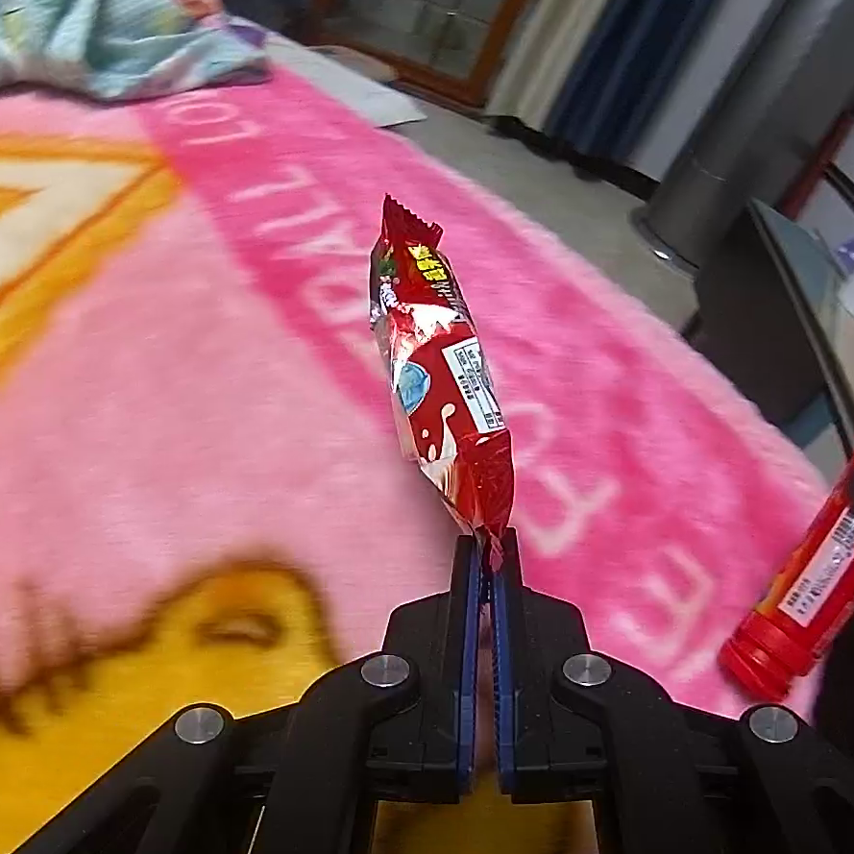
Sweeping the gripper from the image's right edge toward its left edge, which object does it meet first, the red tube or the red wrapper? the red tube
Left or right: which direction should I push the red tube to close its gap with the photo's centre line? left
